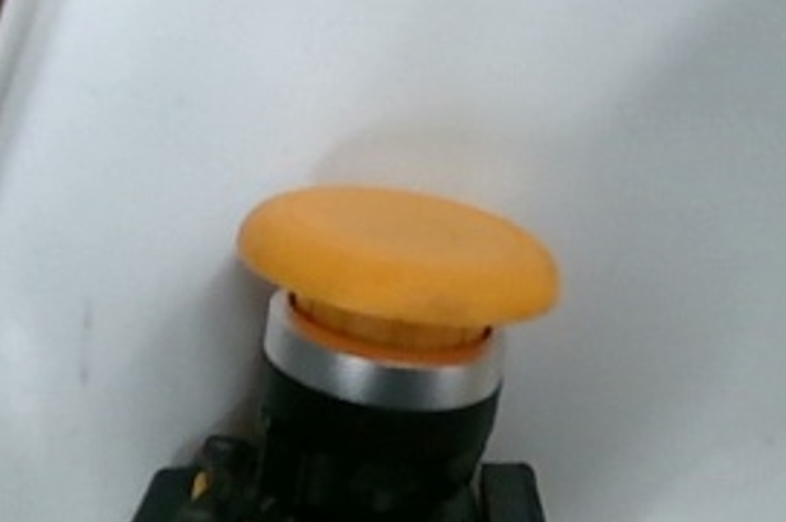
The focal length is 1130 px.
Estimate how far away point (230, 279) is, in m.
0.149
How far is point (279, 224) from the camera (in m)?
0.129
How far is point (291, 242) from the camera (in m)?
0.127
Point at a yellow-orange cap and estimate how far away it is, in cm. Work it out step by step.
Location: (393, 268)
Edges: (242, 237), (555, 299)
Size in pixels = sqrt((555 - 242)**2 + (299 - 237)**2) = 319 px
Physical size ~ 3.7 cm
Distance = focal length * physical size / size in pixels = 1130 * 3.7 / 319 = 13.1 cm
